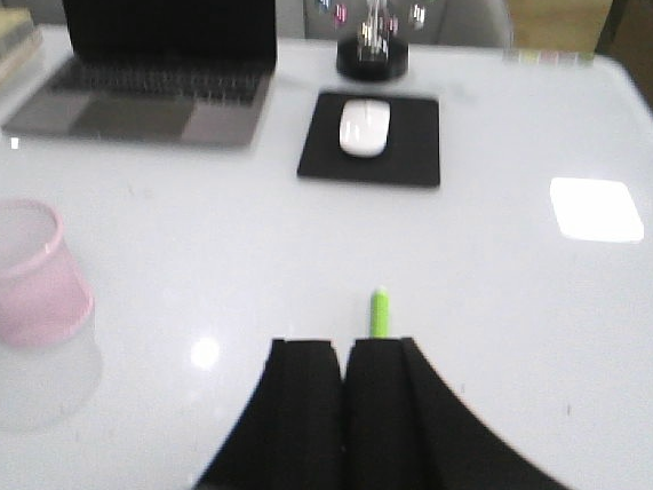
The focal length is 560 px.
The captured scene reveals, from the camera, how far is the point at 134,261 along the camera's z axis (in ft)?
1.777

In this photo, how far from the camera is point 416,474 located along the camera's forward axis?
83mm

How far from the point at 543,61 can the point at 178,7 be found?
528 mm

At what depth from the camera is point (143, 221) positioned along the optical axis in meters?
0.578

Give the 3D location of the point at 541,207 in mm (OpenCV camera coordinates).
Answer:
(229, -40, 599)

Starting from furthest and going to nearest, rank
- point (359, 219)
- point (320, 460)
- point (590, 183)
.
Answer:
point (590, 183), point (359, 219), point (320, 460)

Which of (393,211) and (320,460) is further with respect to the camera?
(393,211)

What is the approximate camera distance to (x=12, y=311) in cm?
43.8

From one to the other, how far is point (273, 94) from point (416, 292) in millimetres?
372

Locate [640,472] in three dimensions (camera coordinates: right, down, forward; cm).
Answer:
(22.4, 16.2, 40.7)

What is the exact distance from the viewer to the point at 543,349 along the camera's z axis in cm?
47.9

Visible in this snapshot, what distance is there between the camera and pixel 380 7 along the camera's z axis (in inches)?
29.40

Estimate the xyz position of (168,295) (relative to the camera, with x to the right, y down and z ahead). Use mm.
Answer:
(-143, 46, 515)

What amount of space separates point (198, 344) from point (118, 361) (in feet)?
0.211

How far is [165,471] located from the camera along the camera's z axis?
408 mm

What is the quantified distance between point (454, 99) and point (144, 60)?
0.437 m

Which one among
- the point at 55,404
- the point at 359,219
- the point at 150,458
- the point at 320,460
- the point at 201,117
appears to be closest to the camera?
the point at 320,460

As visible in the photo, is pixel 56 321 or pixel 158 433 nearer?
pixel 158 433

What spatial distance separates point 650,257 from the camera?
552 mm

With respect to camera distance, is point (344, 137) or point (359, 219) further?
point (344, 137)

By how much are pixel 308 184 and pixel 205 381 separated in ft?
0.828

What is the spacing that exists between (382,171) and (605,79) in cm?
39.3

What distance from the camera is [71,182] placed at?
2.022 feet
